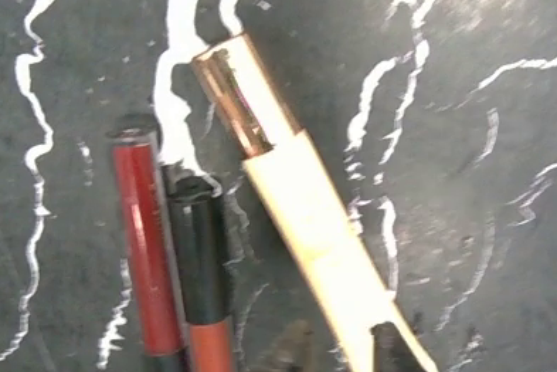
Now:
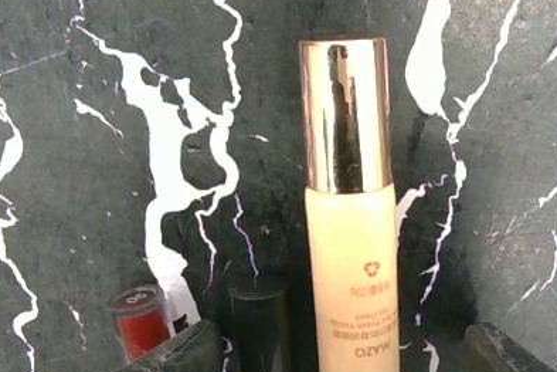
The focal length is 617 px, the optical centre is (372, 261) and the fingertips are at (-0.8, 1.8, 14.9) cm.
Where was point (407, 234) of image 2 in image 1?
[375, 104]
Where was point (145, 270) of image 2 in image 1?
[151, 114]
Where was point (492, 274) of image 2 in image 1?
[443, 143]
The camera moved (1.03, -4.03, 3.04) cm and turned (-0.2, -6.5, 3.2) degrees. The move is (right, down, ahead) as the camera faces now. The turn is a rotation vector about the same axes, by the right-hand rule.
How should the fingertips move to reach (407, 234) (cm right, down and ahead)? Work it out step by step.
Match in image 1: (375, 104)
Lens distortion: small
Without the rotation = (375, 104) rotated by (0.2, 6.5, -3.2) degrees = (436, 99)
Disparity in y = 99 − 234 = -135 px
Pixels from centre = 99 − 261 = -162 px
Depth = (focal length × move down − pixels from centre × move ahead) ÷ disparity = (617 × (-4.03) − (-162) × 3.04) ÷ (-135) = (-2486.51 − (-492.48)) ÷ (-135) = -1994.03 ÷ (-135) = 14.8 cm
Right of the camera = (x − centre x) × depth ÷ focal length = (407 − 372) × 14.8 ÷ 617 = 0.8 cm
Down from the camera = (y − centre y) × depth ÷ focal length = (234 − 261) × 14.8 ÷ 617 = -0.6 cm
From the fingertips = (right, down, depth) − fingertips = (0.8, -0.6, 14.8) − (-0.8, 1.8, 14.9) = (1.6, -2.4, -0.1) cm
If I closed now, would that point be between the fingertips? no
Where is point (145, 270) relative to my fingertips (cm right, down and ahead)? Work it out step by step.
Match in image 1: (151, 114)
Lens distortion: small
Without the rotation = (151, 114) rotated by (0.2, 6.5, -3.2) degrees = (219, 127)
Disparity in y = 127 − 270 = -143 px
Pixels from centre = 127 − 261 = -134 px
Depth = (focal length × move down − pixels from centre × move ahead) ÷ disparity = (617 × (-4.03) − (-134) × 3.04) ÷ (-143) = (-2486.51 − (-407.36)) ÷ (-143) = -2079.15 ÷ (-143) = 14.5 cm
Right of the camera = (x − centre x) × depth ÷ focal length = (145 − 372) × 14.5 ÷ 617 = -5.3 cm
Down from the camera = (y − centre y) × depth ÷ focal length = (270 − 261) × 14.5 ÷ 617 = 0.2 cm
From the fingertips = (right, down, depth) − fingertips = (-5.3, 0.2, 14.5) − (-0.8, 1.8, 14.9) = (-4.5, -1.6, -0.4) cm
If I closed now, would that point be between the fingertips? maybe
